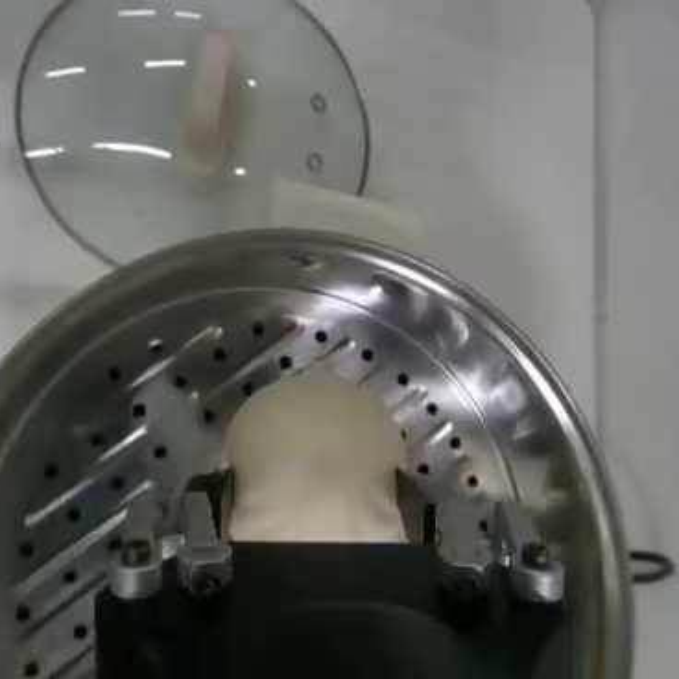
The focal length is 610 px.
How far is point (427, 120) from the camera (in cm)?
53.9
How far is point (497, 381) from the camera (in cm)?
28.6
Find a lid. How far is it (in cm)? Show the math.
Location: (172, 59)
Edge pixels: (22, 150), (347, 66)
Apparent size = sqrt((347 - 22)**2 + (150 - 66)**2) = 336 px
Real size ~ 27.8 cm
Distance = focal length * real size / apparent size = 610 * 27.8 / 336 = 50.5 cm
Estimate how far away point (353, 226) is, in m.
0.287
